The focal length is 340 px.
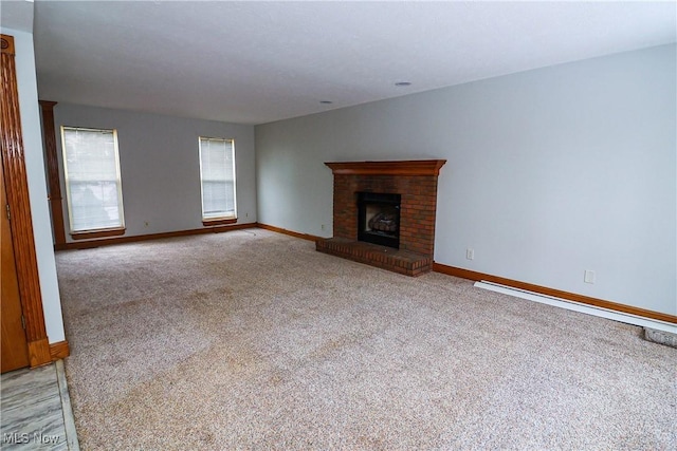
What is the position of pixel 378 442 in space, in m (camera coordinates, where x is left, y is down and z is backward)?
(-0.19, 1.06, -1.65)

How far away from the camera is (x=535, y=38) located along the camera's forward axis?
8.71ft

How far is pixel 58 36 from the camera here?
2635 millimetres

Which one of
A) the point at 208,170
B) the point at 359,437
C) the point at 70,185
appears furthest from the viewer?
the point at 208,170

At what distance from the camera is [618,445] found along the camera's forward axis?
165 cm

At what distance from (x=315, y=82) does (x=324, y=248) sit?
2552mm

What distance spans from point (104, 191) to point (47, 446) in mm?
5223

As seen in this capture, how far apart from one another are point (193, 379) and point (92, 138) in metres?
5.32

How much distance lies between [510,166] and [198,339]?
11.6 feet

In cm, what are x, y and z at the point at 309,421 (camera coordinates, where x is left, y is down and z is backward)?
(15, 104, -178)

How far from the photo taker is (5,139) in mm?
2020

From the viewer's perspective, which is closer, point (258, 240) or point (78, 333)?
point (78, 333)

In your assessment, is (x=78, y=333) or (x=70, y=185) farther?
(x=70, y=185)

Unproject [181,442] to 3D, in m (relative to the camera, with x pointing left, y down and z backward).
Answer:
(0.76, 1.05, -1.63)

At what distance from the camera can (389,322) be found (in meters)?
2.96

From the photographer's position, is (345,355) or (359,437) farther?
(345,355)

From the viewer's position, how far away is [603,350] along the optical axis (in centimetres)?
253

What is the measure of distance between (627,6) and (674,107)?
45.6 inches

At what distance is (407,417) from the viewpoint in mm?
1816

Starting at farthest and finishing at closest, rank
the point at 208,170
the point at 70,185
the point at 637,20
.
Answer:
1. the point at 208,170
2. the point at 70,185
3. the point at 637,20

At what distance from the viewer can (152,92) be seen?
175 inches

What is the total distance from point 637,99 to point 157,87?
16.5ft

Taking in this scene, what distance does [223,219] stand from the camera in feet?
24.1
